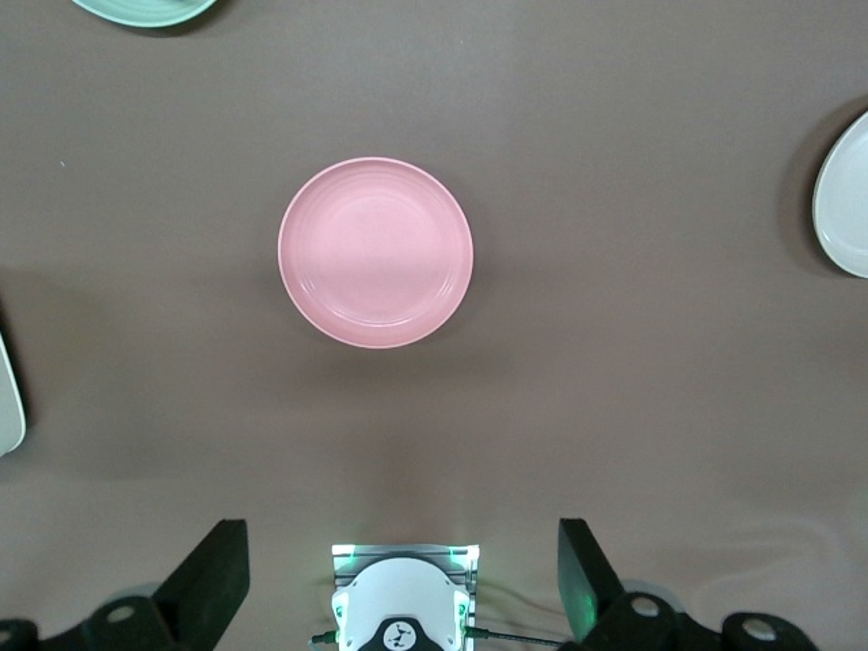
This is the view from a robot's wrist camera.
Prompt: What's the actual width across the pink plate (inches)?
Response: 7.8

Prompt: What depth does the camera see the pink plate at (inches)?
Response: 21.9

